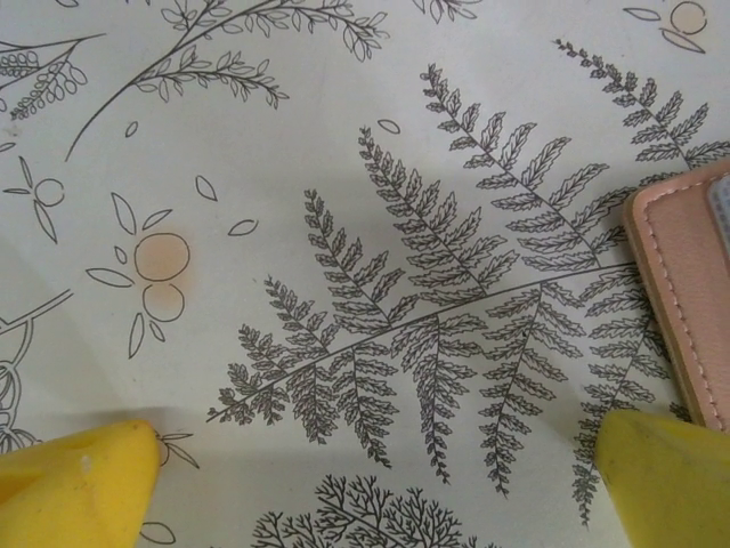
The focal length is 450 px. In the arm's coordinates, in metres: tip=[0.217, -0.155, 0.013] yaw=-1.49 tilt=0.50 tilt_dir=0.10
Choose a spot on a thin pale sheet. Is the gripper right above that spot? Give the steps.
Thin pale sheet: at (327, 251)
Where the gripper would land: (377, 434)
Offset right in the image ≈ -0.010 m
Offset up in the image ≈ 0.040 m
Image right, in the arm's axes = (cos(yaw), sin(yaw)) = (cos(-1.49), sin(-1.49)) = (0.081, -0.997)
Image up, in the arm's axes = (-sin(yaw), cos(yaw)) = (0.997, 0.081)
Move = offset right · image right + offset up · image up = -0.010 · (0.081, -0.997) + 0.040 · (0.997, 0.081) = (0.039, 0.013) m
Target = tip + move = (0.217, -0.155) + (0.039, 0.013) = (0.256, -0.142) m
Length of the move = √(0.039² + 0.013²) = 0.041 m
Lined up (within 0.02 m)? 0.041 ≥ 0.02, so no
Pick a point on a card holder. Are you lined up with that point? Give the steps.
Card holder: at (678, 217)
Where the gripper would land: (377, 434)
Offset right in the image ≈ 0.061 m
Offset up in the image ≈ 0.044 m
Image right, in the arm's axes = (cos(yaw), sin(yaw)) = (cos(-1.49), sin(-1.49)) = (0.081, -0.997)
Image up, in the arm's axes = (-sin(yaw), cos(yaw)) = (0.997, 0.081)
Move = offset right · image right + offset up · image up = 0.061 · (0.081, -0.997) + 0.044 · (0.997, 0.081) = (0.049, -0.057) m
Target = tip + move = (0.217, -0.155) + (0.049, -0.057) = (0.266, -0.212) m
Length of the move = √(0.049² + (-0.057)²) = 0.075 m
Lined up (within 0.02 m)? 0.075 ≥ 0.02, so no
